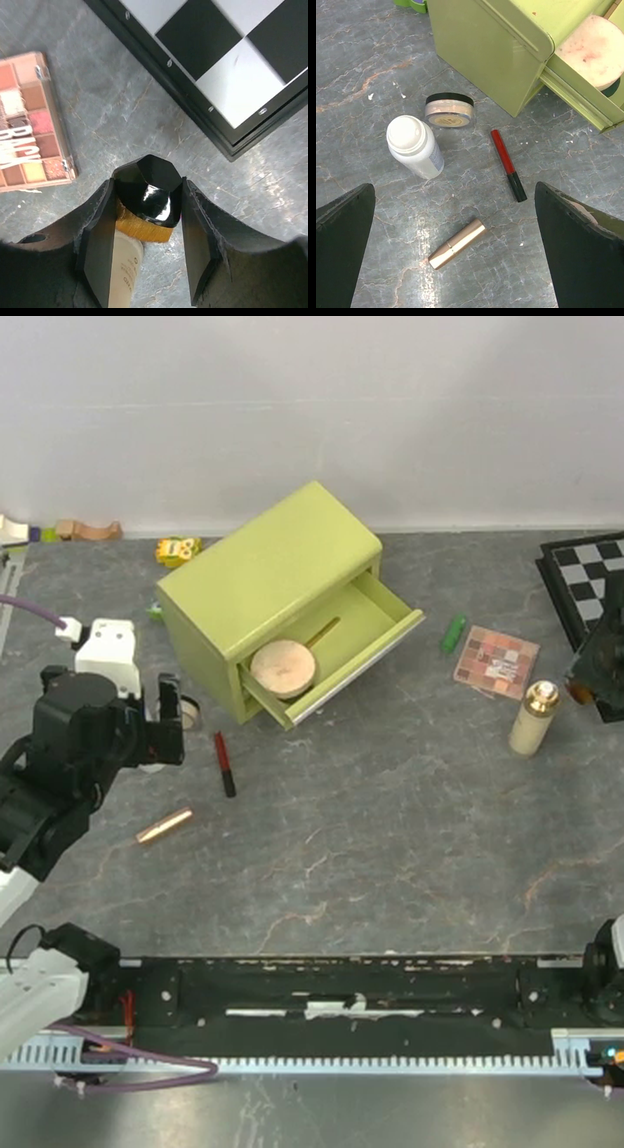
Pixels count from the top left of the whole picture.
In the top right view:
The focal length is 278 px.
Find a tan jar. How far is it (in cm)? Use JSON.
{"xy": [450, 110], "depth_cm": 32.7}
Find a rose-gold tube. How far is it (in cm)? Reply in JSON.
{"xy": [457, 244], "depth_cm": 33.7}
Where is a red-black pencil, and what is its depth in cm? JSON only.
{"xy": [508, 165], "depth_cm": 36.0}
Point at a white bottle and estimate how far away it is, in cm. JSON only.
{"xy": [415, 146], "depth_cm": 23.5}
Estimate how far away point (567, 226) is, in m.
0.106
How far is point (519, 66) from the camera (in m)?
0.273
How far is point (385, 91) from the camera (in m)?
0.399
